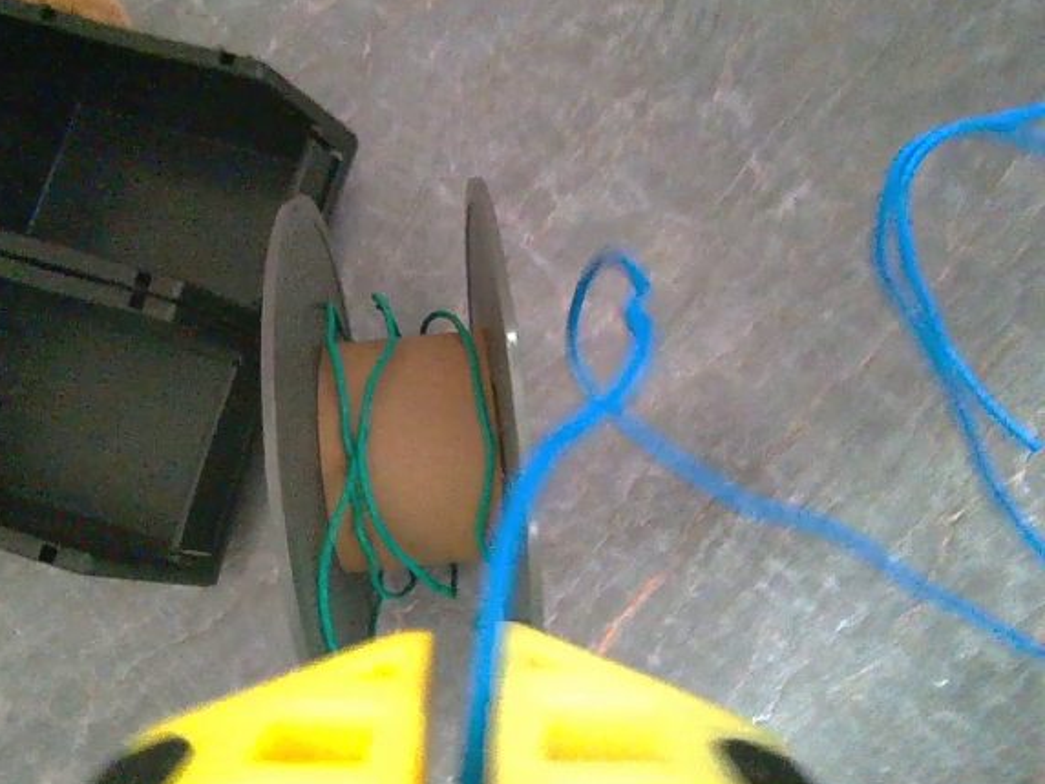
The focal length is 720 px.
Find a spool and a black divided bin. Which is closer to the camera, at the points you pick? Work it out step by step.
Spool: at (426, 384), depth ≈ 25.3 cm
Black divided bin: at (101, 176), depth ≈ 40.6 cm
Depths: 25.3 < 40.6
Closer: spool
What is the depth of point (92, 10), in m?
0.375
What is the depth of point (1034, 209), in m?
0.403
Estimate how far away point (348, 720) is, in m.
0.071
